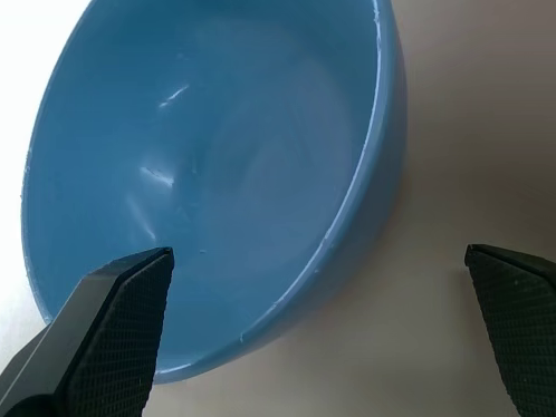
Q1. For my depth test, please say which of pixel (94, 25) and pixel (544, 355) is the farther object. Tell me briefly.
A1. Of pixel (94, 25) and pixel (544, 355), the more remote from the camera is pixel (94, 25).

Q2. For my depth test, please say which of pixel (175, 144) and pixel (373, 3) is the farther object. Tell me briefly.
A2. Of pixel (175, 144) and pixel (373, 3), the more remote from the camera is pixel (175, 144).

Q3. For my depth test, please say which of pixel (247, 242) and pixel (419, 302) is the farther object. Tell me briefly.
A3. Of pixel (247, 242) and pixel (419, 302), the more remote from the camera is pixel (247, 242).

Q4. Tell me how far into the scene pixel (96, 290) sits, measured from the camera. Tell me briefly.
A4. The depth of pixel (96, 290) is 7.3 centimeters.

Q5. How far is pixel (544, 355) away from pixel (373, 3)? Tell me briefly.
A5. The vector from pixel (544, 355) to pixel (373, 3) has a length of 7.1 centimeters.

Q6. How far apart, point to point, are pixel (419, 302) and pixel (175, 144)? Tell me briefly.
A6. Straight-line distance, pixel (419, 302) to pixel (175, 144): 10.9 centimeters.

